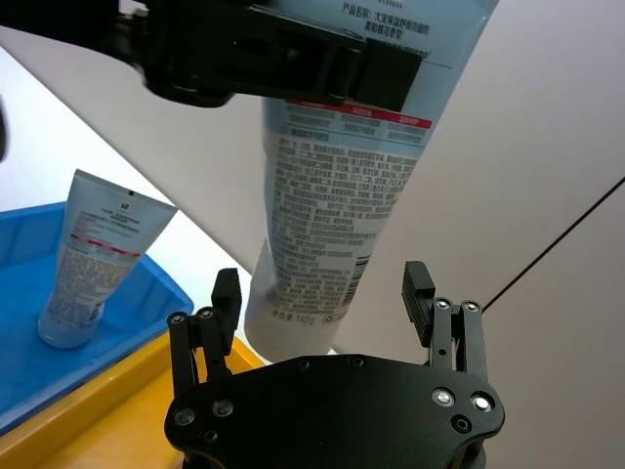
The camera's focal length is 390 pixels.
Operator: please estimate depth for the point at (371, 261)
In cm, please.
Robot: 51.0cm
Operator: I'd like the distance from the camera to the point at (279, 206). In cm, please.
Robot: 12.6cm
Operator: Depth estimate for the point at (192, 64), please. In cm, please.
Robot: 7.8cm
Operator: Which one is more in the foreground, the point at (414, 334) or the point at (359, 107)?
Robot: the point at (359, 107)
